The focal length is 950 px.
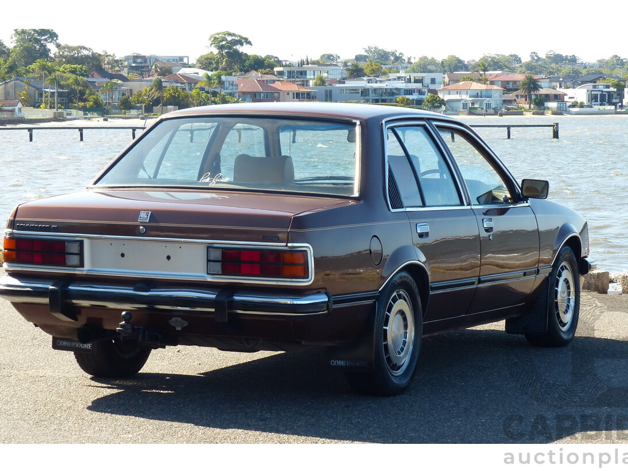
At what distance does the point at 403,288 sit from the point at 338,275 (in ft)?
2.22

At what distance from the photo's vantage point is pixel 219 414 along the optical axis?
4.95 meters

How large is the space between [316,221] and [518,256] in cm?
233

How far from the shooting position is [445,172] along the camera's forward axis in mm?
6084

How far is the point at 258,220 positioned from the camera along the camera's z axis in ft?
15.0

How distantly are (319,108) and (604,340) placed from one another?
10.4 feet

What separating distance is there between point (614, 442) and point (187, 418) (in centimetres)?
211

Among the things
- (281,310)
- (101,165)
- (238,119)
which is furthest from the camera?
(101,165)

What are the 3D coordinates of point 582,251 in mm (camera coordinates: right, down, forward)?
(2091, 124, 7450)

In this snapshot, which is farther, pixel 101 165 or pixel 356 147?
pixel 101 165

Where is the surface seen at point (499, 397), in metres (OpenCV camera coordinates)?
(1.06, 0.93, 5.44)

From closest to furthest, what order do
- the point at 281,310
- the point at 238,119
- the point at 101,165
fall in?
1. the point at 281,310
2. the point at 238,119
3. the point at 101,165

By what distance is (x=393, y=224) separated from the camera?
205 inches

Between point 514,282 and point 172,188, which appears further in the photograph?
point 514,282

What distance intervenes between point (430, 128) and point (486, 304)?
122 centimetres

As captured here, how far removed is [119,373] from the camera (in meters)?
5.85

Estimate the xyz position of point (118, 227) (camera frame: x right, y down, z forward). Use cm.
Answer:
(-98, -4, 478)

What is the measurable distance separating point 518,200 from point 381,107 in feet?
4.44

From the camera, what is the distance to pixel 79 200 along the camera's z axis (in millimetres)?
5051

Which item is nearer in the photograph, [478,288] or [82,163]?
[478,288]

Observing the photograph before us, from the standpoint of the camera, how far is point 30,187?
39619mm

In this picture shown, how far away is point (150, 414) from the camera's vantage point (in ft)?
16.3

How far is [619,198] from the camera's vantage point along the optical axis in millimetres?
33128
